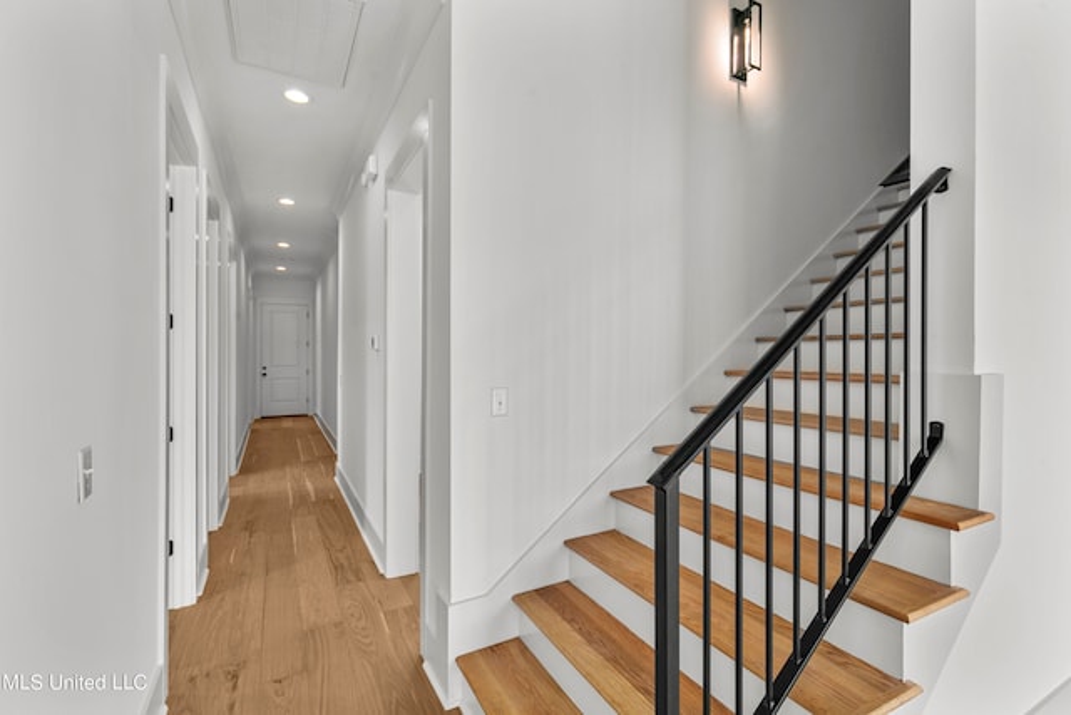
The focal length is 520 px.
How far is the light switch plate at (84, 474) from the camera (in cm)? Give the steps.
Opposite edges: (86, 446), (86, 501)
Actual size ~ 12.7 cm
Size in the image = 501 - 446 = 55 px
Depth = focal length * actual size / size in the image = 520 * 12.7 / 55 = 120.1 cm
